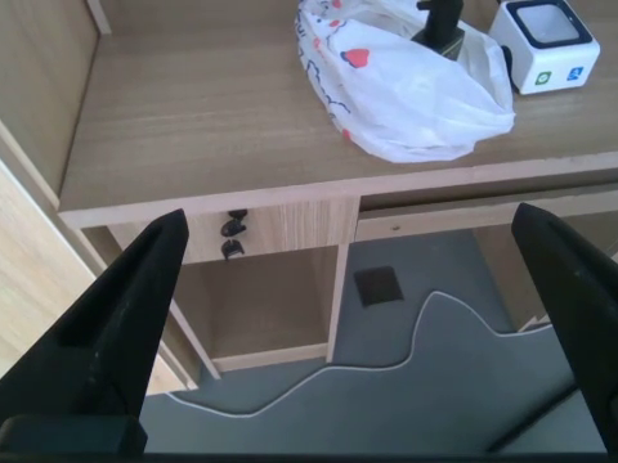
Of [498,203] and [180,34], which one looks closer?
[498,203]

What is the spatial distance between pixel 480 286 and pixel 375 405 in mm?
447

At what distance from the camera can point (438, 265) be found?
3.922ft

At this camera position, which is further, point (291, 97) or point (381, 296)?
point (381, 296)

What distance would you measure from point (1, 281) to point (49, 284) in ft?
0.165

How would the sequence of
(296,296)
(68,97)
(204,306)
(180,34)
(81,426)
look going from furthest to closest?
1. (296,296)
2. (204,306)
3. (180,34)
4. (68,97)
5. (81,426)

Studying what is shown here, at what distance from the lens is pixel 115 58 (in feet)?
1.886

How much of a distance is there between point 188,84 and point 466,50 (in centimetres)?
35.6

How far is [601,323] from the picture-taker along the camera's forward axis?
88 millimetres

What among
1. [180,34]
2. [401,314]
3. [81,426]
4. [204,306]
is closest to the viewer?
[81,426]

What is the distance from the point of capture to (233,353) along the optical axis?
0.908 metres

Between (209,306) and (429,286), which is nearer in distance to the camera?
(209,306)

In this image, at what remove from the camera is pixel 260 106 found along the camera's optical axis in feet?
1.707

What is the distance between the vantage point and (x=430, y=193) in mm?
547

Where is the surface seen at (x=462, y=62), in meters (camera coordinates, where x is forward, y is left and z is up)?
(0.536, -0.194, 0.213)

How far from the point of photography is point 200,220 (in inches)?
18.90

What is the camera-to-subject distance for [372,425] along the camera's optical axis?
0.950 m

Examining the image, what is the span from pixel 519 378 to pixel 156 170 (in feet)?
3.188

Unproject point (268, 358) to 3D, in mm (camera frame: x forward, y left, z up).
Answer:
(950, 92, -288)

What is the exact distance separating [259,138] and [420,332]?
2.545ft

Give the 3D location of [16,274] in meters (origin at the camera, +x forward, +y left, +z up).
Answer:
(0.495, 0.346, -0.051)

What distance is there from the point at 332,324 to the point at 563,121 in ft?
1.716

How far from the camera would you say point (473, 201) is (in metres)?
0.559
